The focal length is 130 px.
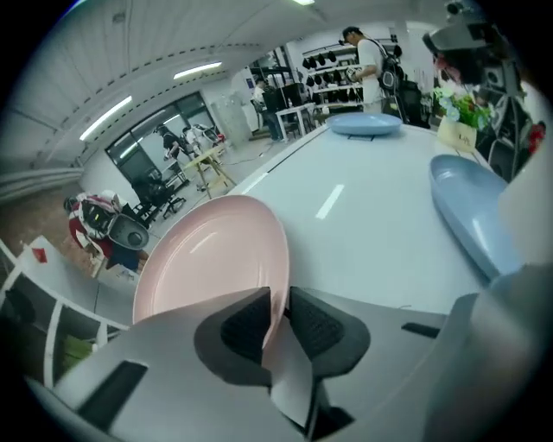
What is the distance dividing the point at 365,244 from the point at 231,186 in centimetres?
240.1

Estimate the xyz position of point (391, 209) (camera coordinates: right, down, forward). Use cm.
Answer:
(14.5, -1.8, 13.9)

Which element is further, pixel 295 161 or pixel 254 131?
pixel 254 131

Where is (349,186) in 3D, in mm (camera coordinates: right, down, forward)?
(110, -59, 189)

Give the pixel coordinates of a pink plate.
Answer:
[207,259]

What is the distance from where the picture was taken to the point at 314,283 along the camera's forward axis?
11.7 centimetres

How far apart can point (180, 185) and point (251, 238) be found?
475.9 centimetres

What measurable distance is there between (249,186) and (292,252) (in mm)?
191

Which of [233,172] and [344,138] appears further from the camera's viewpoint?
[233,172]

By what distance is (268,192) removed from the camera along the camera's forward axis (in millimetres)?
240

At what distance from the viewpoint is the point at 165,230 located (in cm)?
208.8

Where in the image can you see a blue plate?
(471, 216)

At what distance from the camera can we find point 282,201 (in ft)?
0.69

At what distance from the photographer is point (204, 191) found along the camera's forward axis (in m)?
2.54

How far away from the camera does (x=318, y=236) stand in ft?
0.49

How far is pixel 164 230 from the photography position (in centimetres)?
210.0

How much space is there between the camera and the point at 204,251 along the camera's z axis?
18.3cm

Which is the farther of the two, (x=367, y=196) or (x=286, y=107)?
(x=286, y=107)

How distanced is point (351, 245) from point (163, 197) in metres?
3.41
